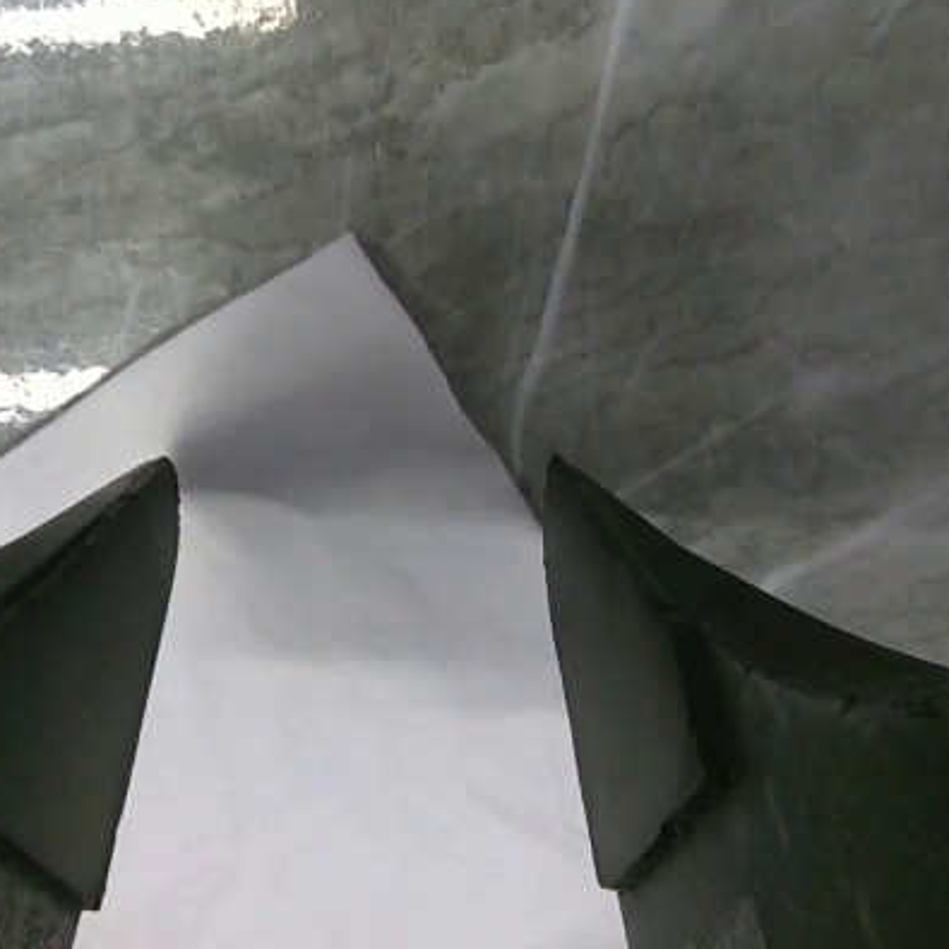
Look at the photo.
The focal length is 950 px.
Query: Give the distance from the end effector fingertips to the white cloth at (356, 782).
[A] 0.071 metres [B] 0.047 metres
Result: A
